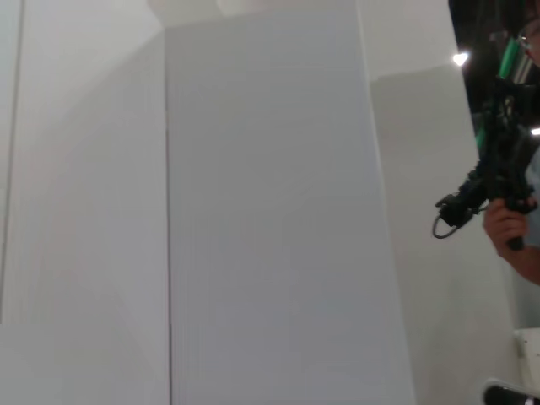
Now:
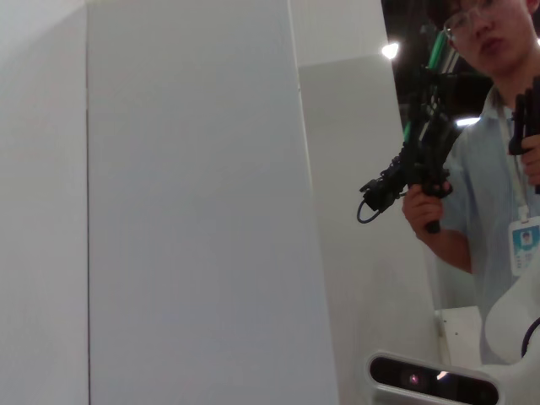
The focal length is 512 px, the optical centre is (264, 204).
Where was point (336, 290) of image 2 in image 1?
[407, 307]
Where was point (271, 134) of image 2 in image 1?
[343, 149]
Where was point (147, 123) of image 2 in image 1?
[222, 141]
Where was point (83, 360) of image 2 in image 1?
[163, 370]
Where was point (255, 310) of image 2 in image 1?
[329, 326]
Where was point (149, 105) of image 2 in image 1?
[224, 124]
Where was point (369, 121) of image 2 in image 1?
[441, 132]
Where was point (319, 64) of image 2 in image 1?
[387, 76]
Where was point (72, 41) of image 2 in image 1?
[152, 65]
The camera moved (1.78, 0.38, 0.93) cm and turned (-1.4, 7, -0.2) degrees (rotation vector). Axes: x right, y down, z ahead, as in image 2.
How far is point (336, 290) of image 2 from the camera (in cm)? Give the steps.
Same point in image 1: (407, 307)
Lens distortion: small
Without the rotation = (407, 307) rotated by (1.4, -7, 0.2) degrees = (341, 292)
Parallax in x = 341 − 336 = 5 px, too small to triangulate
Estimated depth ≈ 184.0 cm
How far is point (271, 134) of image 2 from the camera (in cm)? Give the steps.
Same point in image 1: (343, 149)
Lens distortion: small
Without the rotation = (343, 149) rotated by (1.4, -7, 0.2) degrees = (280, 137)
Parallax in x = 280 − 271 = 9 px, too small to triangulate
Estimated depth ≈ 91.8 cm
